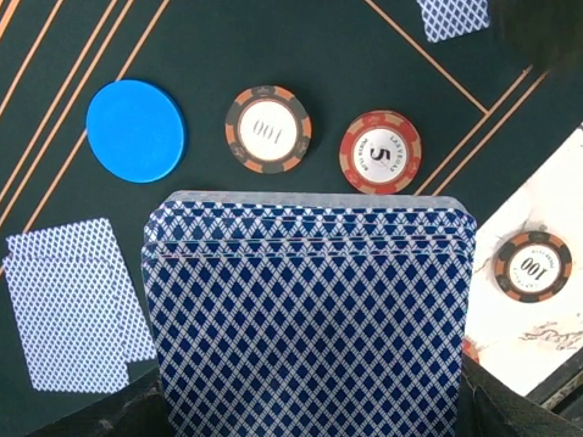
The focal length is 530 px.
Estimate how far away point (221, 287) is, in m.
0.102
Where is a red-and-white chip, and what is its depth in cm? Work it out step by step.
Location: (379, 150)
Endpoints: (340, 152), (421, 152)
Size in pixels = 421 - 340 = 81 px
Actual size ≈ 3.9 cm
Distance = focal length · actual size / size in pixels = 530 · 3.9 / 81 = 25.5 cm
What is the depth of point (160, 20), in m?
0.249
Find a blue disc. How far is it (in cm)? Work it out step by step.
Location: (135, 123)
Endpoints: (135, 80), (135, 181)
Size in pixels = 181 - 80 = 101 px
Actual size ≈ 4.9 cm
Distance = focal length · actual size / size in pixels = 530 · 4.9 / 101 = 25.7 cm
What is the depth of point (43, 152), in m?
0.275
